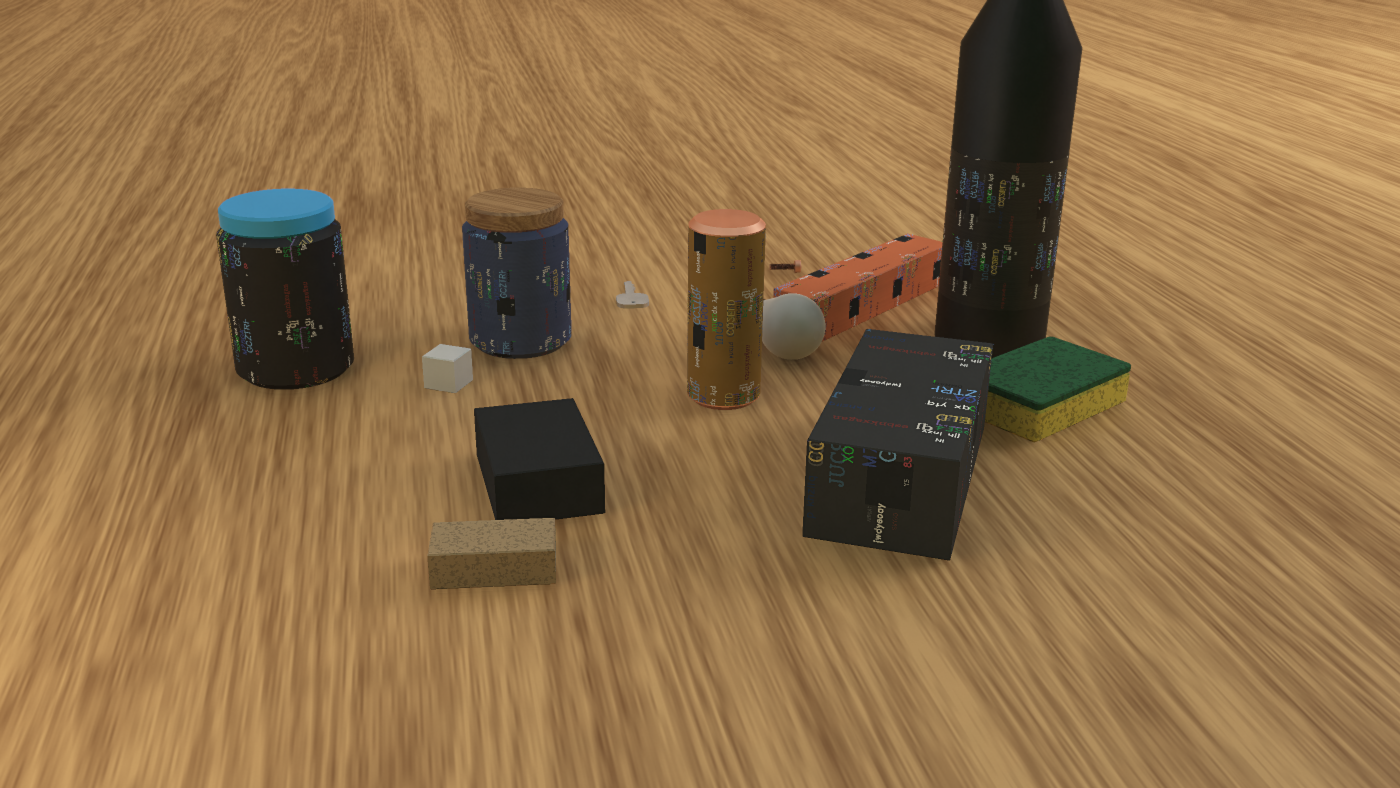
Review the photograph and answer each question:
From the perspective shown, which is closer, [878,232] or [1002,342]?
[1002,342]

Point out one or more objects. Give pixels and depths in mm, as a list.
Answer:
- jar (285, 288): 933 mm

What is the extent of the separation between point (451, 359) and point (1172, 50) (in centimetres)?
180.7

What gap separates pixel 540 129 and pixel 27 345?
2.692 ft

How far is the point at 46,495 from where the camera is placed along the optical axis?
820mm

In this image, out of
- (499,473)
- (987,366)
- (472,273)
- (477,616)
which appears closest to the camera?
(477,616)

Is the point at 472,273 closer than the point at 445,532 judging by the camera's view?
No

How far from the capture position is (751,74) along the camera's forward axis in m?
2.093

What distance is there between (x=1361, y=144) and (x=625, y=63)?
3.586ft

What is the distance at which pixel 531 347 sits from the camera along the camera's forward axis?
1019 millimetres

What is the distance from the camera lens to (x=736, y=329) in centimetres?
91.7

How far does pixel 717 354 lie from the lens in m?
0.925

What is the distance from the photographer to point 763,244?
0.909 meters

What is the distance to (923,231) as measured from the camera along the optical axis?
1343mm

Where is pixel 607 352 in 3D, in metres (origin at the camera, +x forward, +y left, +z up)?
(1.041, 0.072, 0.032)

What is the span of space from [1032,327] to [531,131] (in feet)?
2.896

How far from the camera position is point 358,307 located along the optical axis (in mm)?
1126

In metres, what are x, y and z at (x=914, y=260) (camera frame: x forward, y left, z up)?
(1.143, -0.184, 0.114)
